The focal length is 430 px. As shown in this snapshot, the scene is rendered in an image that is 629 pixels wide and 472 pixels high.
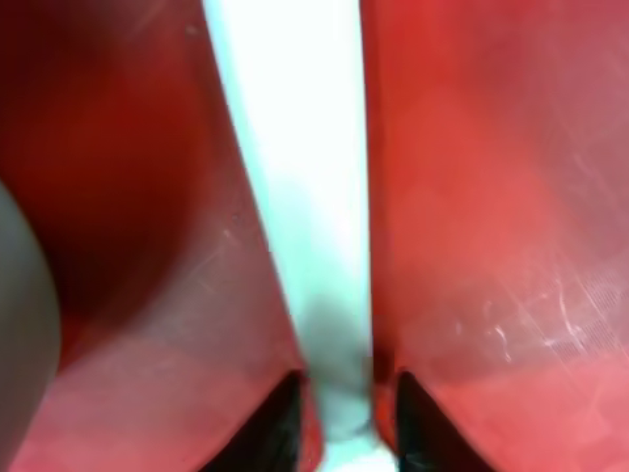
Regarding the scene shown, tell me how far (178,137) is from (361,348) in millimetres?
53

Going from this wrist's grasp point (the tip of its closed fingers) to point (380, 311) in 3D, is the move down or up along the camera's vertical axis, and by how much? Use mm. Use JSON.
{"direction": "up", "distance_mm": 19}

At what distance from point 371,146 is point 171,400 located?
0.079m

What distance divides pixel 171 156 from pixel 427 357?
0.220ft

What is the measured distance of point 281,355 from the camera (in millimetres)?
95

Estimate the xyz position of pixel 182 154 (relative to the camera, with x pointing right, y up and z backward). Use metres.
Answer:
(-0.023, 0.014, -0.077)

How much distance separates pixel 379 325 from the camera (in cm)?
8.8

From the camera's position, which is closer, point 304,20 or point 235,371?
point 304,20

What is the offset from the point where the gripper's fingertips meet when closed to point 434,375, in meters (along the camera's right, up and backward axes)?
(0.020, 0.003, -0.001)

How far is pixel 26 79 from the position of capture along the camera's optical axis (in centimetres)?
7.7

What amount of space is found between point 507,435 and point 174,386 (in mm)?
85

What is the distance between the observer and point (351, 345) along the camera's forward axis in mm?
86

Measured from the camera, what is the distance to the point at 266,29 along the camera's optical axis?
2.53 inches

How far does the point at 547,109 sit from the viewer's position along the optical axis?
7.1cm

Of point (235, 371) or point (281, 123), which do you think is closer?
point (281, 123)

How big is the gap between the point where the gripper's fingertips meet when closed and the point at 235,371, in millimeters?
26

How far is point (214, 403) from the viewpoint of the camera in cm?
10.5

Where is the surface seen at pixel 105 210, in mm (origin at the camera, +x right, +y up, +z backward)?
(-40, 5, -84)

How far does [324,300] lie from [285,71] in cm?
4.1

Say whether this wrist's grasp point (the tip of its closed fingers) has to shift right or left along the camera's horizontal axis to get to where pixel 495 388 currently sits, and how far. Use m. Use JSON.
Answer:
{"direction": "right", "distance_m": 0.036}

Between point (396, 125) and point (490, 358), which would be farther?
point (490, 358)

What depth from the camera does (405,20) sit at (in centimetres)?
6.4

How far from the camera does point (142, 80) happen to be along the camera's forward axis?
0.240 ft

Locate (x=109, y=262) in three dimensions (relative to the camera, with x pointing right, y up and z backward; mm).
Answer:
(-41, -5, -89)

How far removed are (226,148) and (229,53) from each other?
0.051 ft
